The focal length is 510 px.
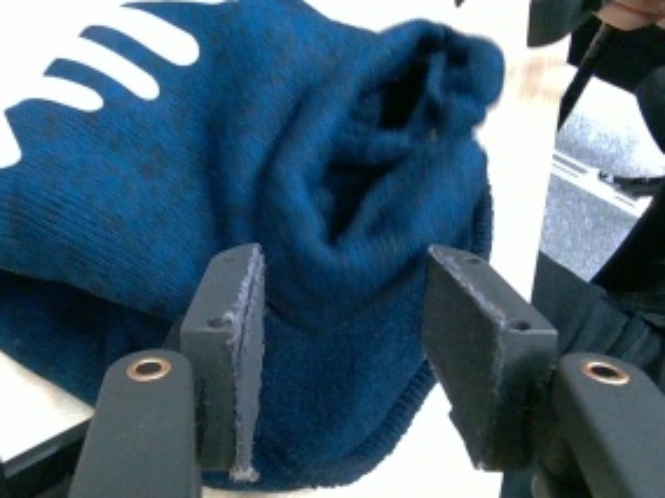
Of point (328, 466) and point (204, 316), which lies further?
point (328, 466)

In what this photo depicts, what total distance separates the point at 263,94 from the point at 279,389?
0.093m

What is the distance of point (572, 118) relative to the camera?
150.6 centimetres

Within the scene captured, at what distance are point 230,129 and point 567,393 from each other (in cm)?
11.9

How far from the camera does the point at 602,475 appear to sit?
5.6 cm

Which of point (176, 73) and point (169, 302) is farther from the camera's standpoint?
point (176, 73)

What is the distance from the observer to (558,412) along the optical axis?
0.227ft

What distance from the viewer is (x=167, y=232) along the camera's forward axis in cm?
13.8

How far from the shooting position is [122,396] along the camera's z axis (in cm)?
6.2

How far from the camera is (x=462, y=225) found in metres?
0.161

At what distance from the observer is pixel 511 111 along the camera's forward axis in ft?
1.018

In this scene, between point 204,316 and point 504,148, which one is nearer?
point 204,316

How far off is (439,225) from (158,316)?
8.4 cm

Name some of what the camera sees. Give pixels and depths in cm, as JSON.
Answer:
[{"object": "hat", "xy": [155, 174], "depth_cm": 14.2}]

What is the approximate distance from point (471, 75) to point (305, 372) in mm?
135

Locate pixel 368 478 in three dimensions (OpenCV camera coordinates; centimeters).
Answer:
(1.2, 7.9, 17.6)

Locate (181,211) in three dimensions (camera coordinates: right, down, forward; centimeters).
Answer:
(-4.3, -1.1, 14.3)

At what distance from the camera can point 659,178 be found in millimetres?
1319
